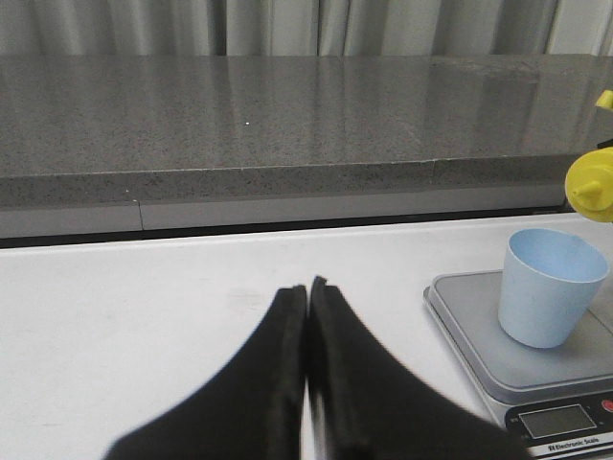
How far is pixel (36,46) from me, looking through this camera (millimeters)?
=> 1059 mm
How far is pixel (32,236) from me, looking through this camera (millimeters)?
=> 571 mm
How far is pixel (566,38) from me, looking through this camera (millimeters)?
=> 1212 mm
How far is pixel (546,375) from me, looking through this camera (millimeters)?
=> 380 mm
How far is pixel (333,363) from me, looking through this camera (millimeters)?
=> 81 mm
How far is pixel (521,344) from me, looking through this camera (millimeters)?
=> 408 mm
